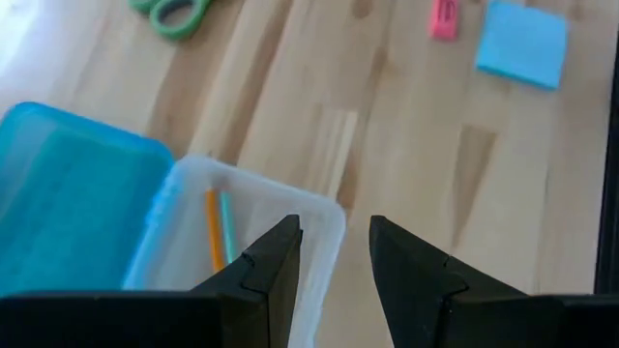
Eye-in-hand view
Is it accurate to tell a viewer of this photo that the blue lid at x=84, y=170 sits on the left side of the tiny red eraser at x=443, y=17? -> Yes.
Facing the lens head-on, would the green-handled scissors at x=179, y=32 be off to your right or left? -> Right.
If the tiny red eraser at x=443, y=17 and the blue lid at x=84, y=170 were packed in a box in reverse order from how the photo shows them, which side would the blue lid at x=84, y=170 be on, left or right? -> Right.
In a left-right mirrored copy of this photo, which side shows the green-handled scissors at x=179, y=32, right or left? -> Right.
